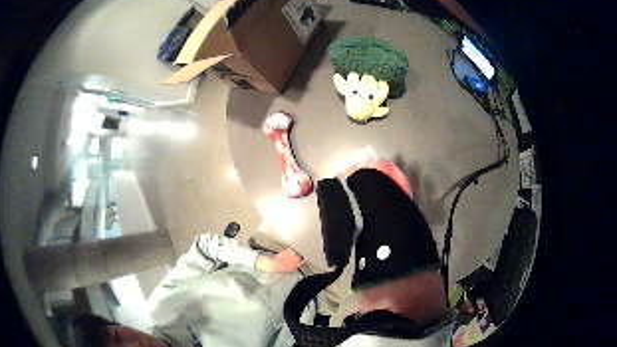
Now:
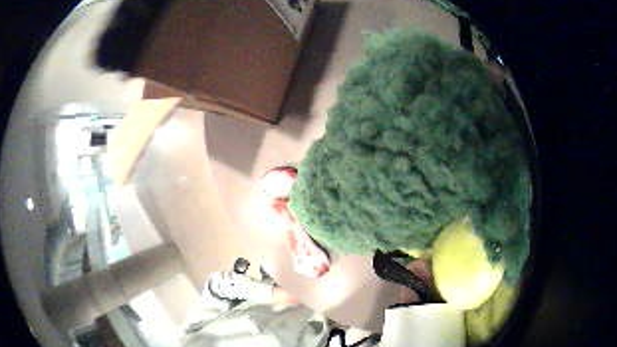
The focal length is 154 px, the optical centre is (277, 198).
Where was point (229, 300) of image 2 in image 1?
[214, 261]
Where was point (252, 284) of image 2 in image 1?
[240, 248]
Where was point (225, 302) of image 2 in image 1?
[210, 263]
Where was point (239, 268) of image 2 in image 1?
[229, 232]
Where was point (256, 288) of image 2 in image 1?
[244, 253]
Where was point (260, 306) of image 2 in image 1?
[243, 272]
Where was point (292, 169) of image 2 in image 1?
[290, 119]
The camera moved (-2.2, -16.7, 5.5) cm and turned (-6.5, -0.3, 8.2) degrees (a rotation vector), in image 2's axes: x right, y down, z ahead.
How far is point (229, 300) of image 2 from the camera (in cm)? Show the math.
Same point in image 1: (214, 261)
Lens distortion: too large to triangulate
Depth by eye ≈ 49.0 cm
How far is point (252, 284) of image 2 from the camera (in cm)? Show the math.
Same point in image 1: (240, 248)
Lens distortion: too large to triangulate
Depth by eye ≈ 48.8 cm
